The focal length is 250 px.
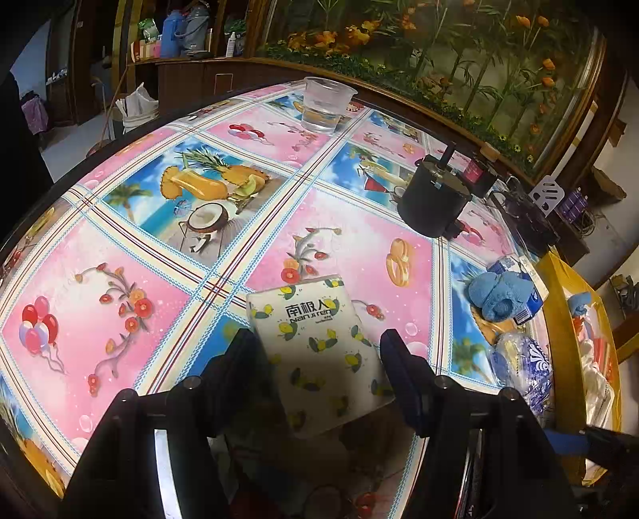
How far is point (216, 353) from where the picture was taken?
11.6cm

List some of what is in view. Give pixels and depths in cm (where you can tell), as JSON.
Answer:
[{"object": "white tissue pack", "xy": [319, 343], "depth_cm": 10.9}, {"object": "clear plastic cup", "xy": [325, 103]}, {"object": "black pot", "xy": [433, 203], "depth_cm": 19.9}]

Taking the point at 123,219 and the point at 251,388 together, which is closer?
the point at 251,388

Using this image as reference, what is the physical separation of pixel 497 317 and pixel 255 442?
0.20 m

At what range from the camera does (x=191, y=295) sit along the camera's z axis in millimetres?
131

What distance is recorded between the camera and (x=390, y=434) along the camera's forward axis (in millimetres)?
109

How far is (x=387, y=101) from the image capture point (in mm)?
975

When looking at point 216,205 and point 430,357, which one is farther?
point 216,205

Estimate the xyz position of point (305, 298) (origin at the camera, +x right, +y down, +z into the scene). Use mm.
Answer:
(-6, 15, 121)

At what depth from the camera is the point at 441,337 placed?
15.8 centimetres

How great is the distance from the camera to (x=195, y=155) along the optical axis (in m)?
0.21

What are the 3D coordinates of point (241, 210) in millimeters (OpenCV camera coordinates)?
(-61, -46, 182)

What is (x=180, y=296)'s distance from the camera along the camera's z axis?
0.421 feet

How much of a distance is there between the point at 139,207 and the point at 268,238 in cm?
11.2

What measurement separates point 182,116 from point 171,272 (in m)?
0.25

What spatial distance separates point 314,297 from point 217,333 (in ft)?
0.19

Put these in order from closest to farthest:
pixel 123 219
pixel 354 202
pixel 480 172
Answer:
pixel 123 219, pixel 354 202, pixel 480 172

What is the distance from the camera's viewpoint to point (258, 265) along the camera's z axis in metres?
0.16
